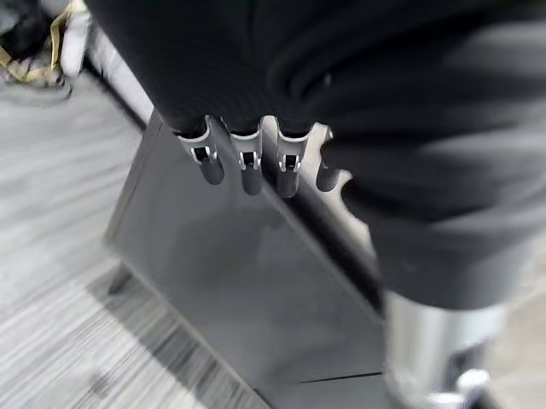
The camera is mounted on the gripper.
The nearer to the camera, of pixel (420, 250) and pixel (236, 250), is pixel (420, 250).
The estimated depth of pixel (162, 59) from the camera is 0.067 m.
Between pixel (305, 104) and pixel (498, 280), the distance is 0.063 m.
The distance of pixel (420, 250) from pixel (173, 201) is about 0.392 m.
